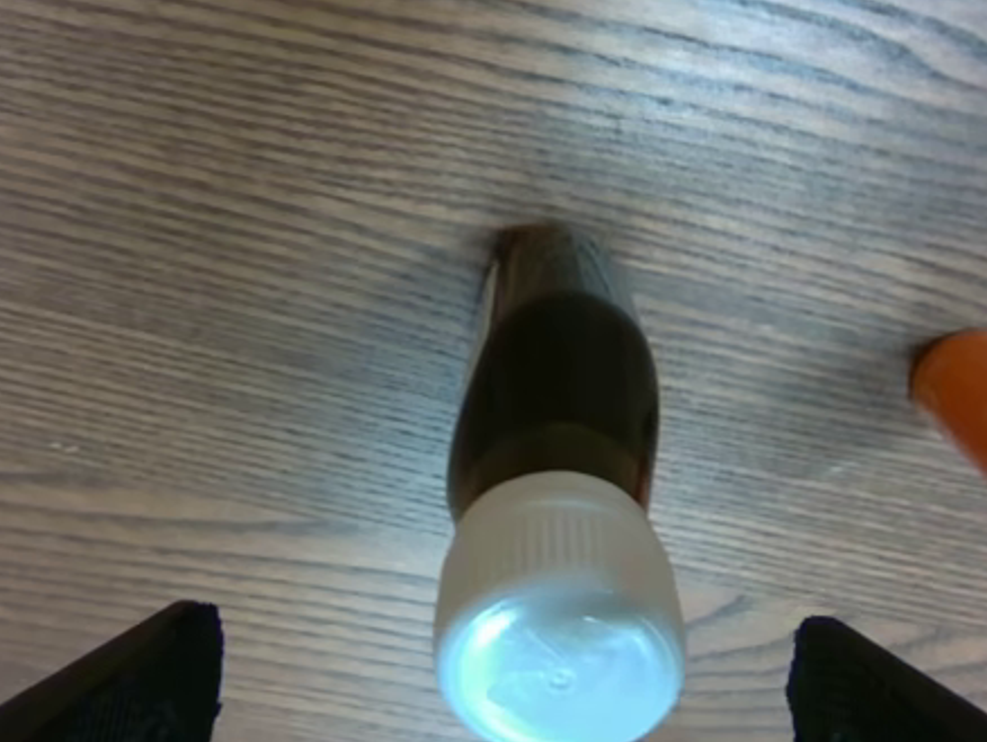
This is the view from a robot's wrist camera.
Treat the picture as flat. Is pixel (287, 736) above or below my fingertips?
below

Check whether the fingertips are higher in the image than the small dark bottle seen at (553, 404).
no

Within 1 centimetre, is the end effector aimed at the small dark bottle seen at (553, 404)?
no

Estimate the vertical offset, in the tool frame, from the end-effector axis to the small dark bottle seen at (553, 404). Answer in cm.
up by 2.3

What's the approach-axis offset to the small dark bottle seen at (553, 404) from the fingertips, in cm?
2.3

